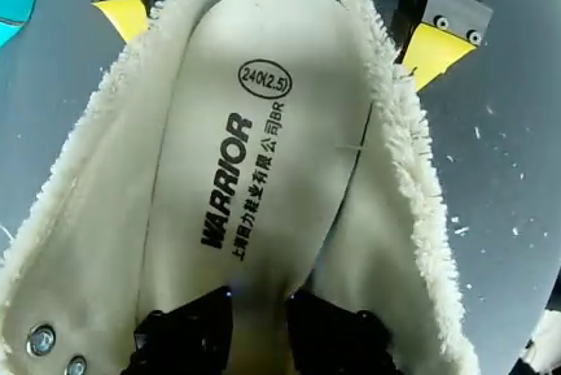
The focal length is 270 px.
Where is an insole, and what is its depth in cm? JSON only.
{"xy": [271, 107], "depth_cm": 8.5}
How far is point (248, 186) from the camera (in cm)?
9.4
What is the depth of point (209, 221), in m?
0.099
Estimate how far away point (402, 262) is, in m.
0.063
